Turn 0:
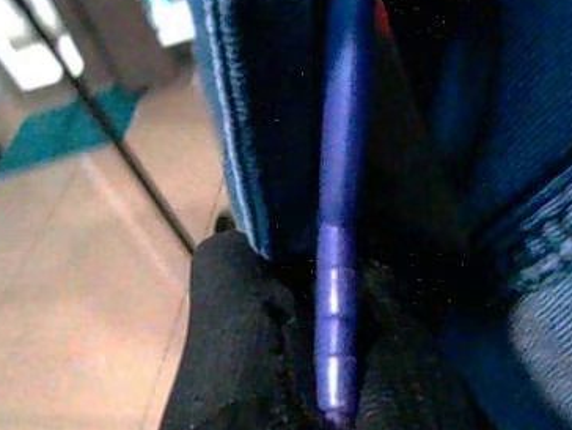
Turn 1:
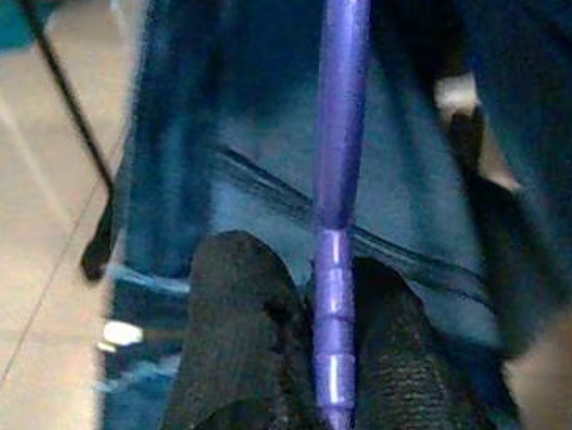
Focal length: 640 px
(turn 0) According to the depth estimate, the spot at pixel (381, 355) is sixty-six millimetres from the camera.
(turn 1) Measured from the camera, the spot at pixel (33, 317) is nine hundred eighty millimetres away.
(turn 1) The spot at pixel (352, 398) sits sixty-two millimetres from the camera.
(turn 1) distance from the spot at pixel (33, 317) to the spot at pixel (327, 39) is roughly one thousand four millimetres
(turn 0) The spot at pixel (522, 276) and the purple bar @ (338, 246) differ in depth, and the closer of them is the purple bar @ (338, 246).
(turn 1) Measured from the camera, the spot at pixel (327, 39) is eighty-two millimetres away.
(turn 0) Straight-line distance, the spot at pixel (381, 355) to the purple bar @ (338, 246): twelve millimetres.
